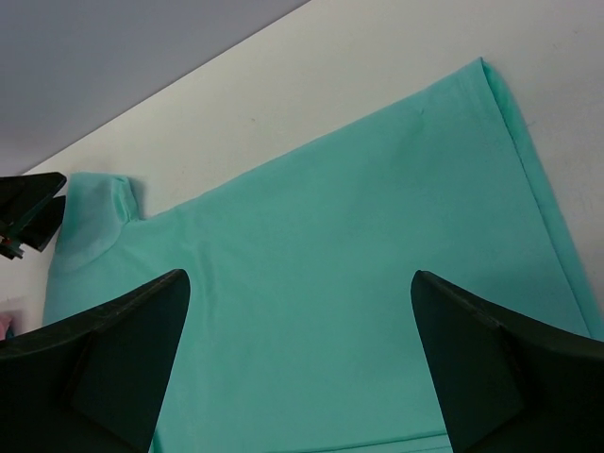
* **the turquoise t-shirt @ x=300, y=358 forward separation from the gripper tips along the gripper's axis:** 2.8 centimeters.
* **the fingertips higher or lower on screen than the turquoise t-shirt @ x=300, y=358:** Higher.
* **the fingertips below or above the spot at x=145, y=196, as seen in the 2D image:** Below.
